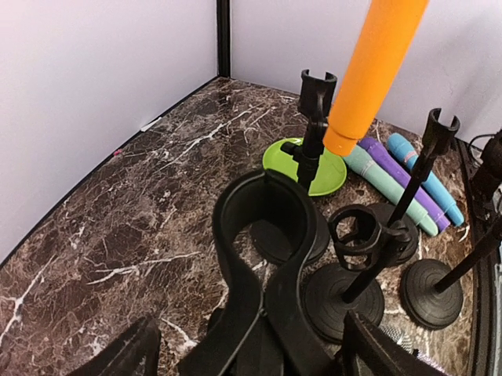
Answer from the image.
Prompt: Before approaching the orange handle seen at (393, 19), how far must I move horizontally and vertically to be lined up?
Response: right 8.1 cm, then up 12.7 cm

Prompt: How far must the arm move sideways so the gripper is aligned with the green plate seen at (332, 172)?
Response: right 15.2 cm

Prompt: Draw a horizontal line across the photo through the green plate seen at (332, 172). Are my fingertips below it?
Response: yes

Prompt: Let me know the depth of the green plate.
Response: 46.3 cm

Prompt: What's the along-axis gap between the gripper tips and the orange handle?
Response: 8.1 cm

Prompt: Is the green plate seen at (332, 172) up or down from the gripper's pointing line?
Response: down

